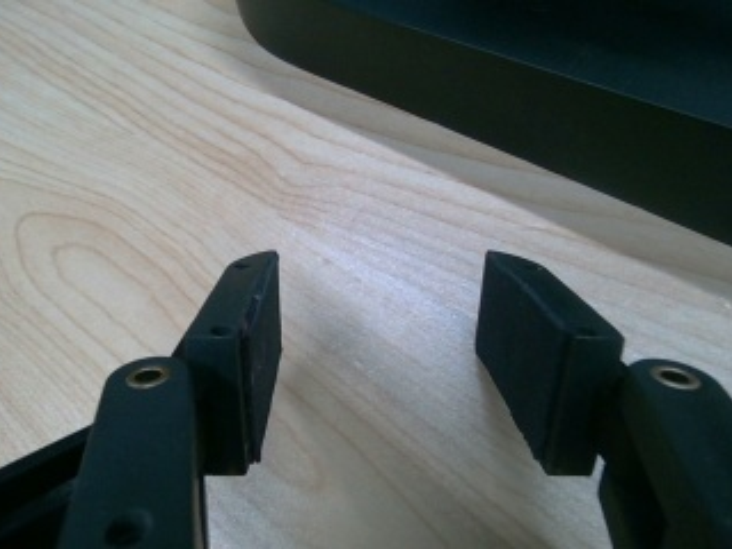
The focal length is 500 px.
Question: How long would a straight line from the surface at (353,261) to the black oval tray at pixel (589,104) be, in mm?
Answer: ~64 millimetres

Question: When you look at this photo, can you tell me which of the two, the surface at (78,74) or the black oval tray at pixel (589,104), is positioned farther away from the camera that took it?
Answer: the surface at (78,74)

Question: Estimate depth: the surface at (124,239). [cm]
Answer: ~13.9 centimetres

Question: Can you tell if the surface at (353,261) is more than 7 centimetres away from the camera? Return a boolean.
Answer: true

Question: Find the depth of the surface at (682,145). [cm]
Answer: ~10.4 centimetres

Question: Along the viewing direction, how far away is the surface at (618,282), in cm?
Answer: ~11.5 centimetres

